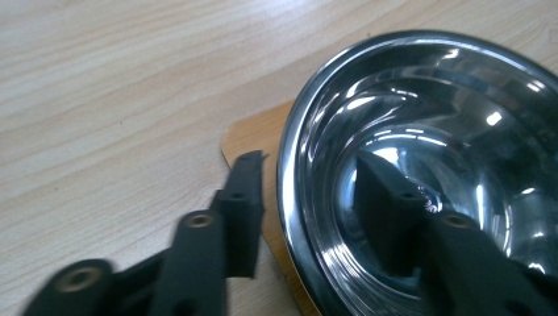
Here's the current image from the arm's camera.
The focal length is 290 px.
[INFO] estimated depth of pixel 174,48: 16.8cm
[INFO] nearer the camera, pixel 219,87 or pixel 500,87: pixel 500,87
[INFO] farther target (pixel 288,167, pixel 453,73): pixel 453,73
